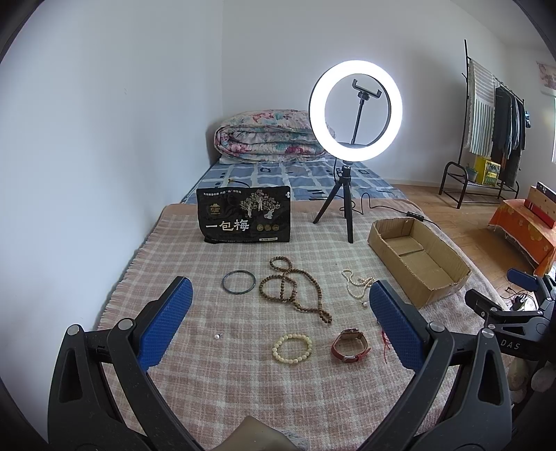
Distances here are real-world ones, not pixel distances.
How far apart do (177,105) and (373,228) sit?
32.90 inches

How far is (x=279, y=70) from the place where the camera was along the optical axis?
4.576 feet

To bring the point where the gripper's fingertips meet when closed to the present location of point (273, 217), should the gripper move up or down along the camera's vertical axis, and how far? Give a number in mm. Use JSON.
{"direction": "up", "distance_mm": 38}

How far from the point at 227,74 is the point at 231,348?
1.775 meters

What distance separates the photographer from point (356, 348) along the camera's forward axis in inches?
11.44

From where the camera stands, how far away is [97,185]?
339 mm

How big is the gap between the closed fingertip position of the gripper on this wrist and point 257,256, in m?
0.380

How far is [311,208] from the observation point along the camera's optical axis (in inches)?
28.48

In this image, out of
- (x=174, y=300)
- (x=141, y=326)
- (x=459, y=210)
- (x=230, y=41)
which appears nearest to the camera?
(x=141, y=326)

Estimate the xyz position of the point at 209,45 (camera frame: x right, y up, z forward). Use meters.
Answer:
(-0.433, 1.092, 0.964)

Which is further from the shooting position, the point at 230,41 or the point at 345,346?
the point at 230,41

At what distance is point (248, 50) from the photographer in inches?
50.77

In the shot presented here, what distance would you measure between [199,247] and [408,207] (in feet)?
2.516

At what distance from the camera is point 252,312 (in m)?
0.364

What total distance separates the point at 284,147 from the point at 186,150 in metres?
0.617

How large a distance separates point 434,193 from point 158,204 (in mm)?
2324

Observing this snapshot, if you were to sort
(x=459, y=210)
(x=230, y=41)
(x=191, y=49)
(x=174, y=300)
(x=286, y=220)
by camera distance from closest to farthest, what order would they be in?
(x=174, y=300) < (x=286, y=220) < (x=191, y=49) < (x=230, y=41) < (x=459, y=210)

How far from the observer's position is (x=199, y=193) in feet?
1.650

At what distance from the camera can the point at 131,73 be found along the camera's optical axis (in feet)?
1.229

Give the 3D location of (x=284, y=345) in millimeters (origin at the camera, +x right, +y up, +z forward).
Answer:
(10, -208, 307)

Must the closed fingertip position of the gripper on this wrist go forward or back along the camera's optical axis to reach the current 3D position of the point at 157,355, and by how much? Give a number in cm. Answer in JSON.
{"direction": "back", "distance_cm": 6.6}

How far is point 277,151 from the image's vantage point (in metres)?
1.272

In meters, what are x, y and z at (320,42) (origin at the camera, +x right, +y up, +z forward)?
(0.341, 1.428, 1.276)

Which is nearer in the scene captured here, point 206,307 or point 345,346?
point 345,346

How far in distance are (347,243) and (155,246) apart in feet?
1.732

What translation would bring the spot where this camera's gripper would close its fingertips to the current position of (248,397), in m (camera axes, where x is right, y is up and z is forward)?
(-0.042, -0.221, 0.094)

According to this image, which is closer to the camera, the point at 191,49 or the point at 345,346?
the point at 345,346
